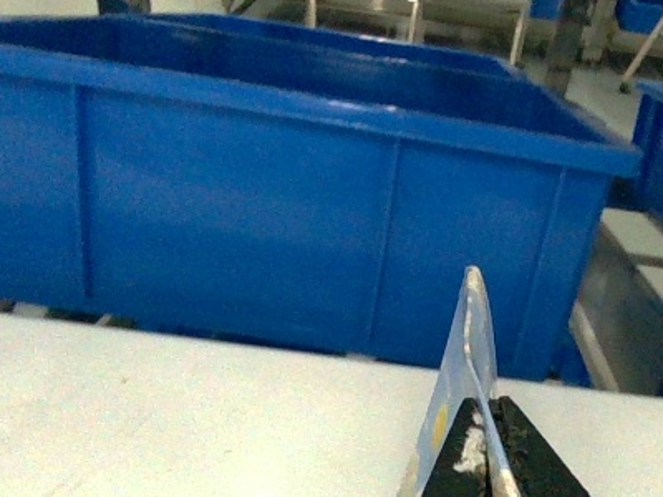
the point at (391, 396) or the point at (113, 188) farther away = The point at (113, 188).
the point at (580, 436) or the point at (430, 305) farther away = The point at (430, 305).
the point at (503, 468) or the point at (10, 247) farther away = The point at (10, 247).
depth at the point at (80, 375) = 360 millimetres.
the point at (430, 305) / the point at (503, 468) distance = 355 millimetres.
